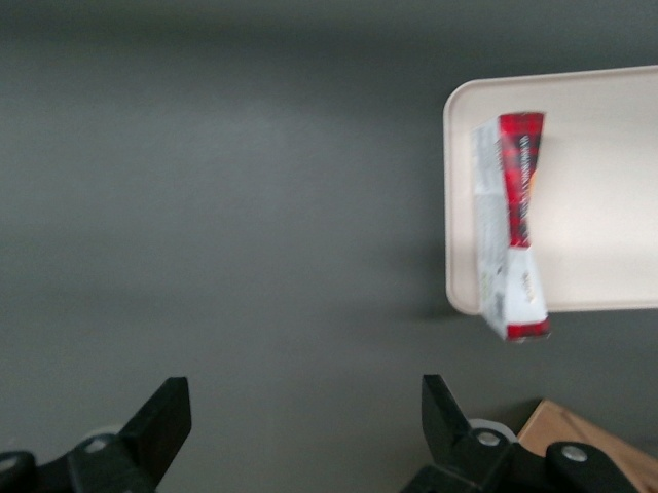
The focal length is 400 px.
### Can you tell me the distance from the gripper's fingers to the box at (x=511, y=226)?
28.8 cm

### Which side would I find the tray at (x=596, y=185) on relative to my fingers, left or right?
right

### As the gripper's camera sees it, which way, up or down, to aim at the tray at (x=596, y=185)?
up

### Estimate how far from the lens the tray at (x=596, y=185) is.
44.6 cm

